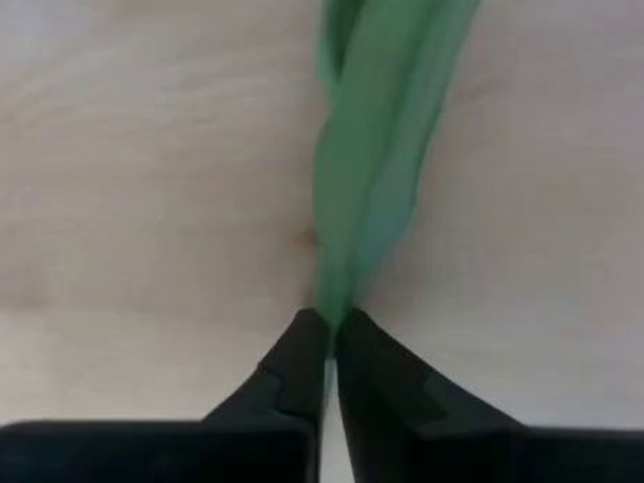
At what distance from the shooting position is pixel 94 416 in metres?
0.131

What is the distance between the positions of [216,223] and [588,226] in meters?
0.082

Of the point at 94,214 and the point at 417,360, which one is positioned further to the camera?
the point at 94,214

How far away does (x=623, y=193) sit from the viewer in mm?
98

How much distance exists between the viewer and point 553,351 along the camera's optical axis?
0.374 feet

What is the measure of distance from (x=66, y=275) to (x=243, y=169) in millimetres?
57

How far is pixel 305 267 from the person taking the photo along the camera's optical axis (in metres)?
0.108

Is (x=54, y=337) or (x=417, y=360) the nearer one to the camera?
(x=417, y=360)

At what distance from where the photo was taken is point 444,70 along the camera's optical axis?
0.295 ft

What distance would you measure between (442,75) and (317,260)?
0.047 m

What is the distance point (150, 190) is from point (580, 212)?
0.095m

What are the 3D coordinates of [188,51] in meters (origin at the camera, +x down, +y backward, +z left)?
(-0.040, -0.093, 0.028)

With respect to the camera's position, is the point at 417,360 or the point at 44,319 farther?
the point at 44,319

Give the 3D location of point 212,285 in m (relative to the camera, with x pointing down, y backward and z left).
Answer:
(0.011, -0.112, 0.027)

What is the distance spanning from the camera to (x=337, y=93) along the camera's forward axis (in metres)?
0.093

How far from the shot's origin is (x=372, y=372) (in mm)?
75

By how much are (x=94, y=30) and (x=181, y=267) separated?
0.183 feet

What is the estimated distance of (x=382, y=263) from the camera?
0.107m

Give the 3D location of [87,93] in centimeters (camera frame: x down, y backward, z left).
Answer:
(-3.3, -9.8, 5.2)

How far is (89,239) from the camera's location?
0.362 feet
